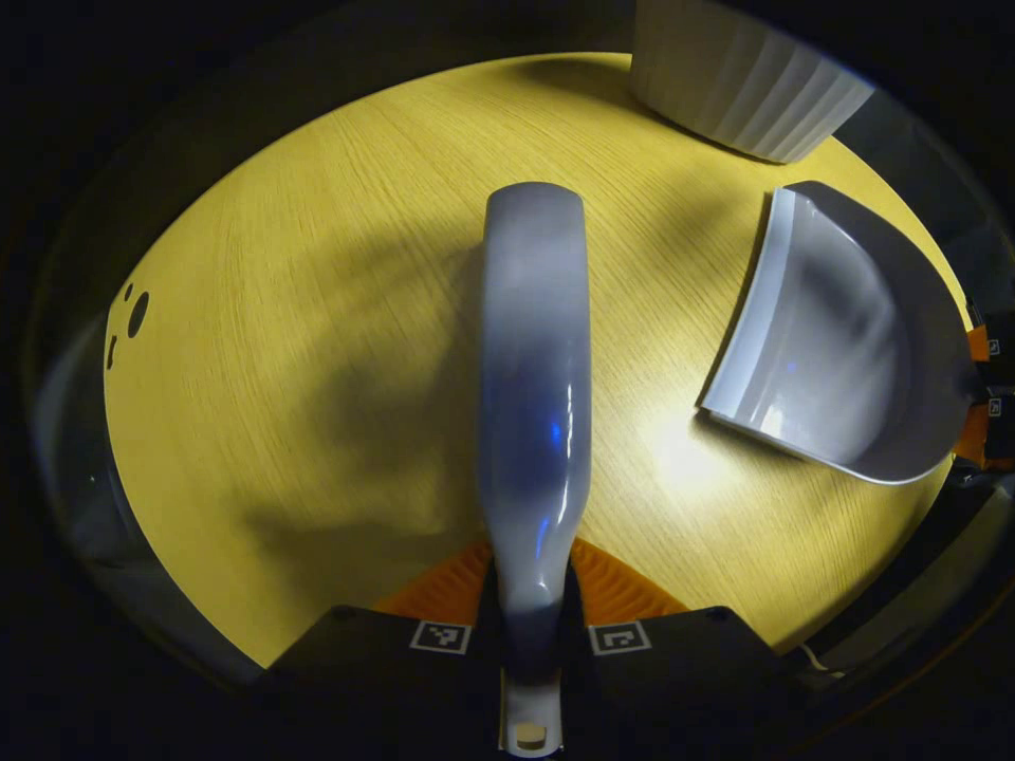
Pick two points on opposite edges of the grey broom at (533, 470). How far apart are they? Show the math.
Physical size: about 3.3 cm
Edges: (477, 470), (590, 472)
Apparent size = sqrt((590 - 477)^2 + (472 - 470)^2) = 113 px
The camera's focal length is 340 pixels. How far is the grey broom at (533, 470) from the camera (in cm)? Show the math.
Depth = focal length * physical size / apparent size = 340 * 3.3 / 113 = 9.9 cm
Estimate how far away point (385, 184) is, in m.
0.14
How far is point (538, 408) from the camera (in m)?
0.09
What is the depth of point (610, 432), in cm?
12.4
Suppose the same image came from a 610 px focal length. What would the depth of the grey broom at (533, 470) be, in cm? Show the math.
Depth = focal length * physical size / apparent size = 610 * 3.3 / 113 = 17.8 cm
